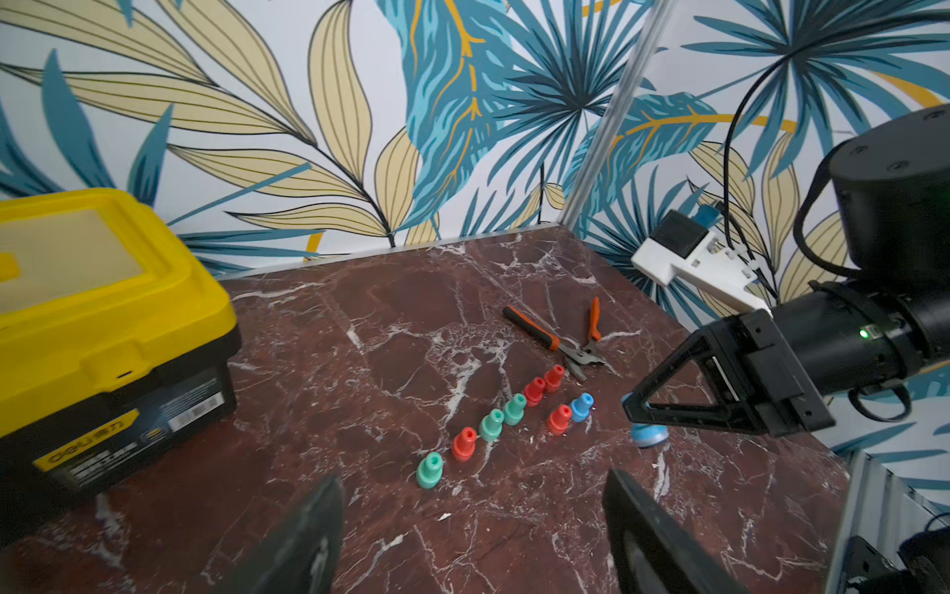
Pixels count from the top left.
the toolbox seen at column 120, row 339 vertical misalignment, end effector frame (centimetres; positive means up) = -4
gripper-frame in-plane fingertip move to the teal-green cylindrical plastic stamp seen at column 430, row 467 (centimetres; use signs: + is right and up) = -4, -21
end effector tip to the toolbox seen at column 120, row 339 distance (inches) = 11
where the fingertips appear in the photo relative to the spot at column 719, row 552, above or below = above
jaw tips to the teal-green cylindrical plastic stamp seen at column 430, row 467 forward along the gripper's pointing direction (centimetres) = 17
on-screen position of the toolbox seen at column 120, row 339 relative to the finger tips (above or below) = above
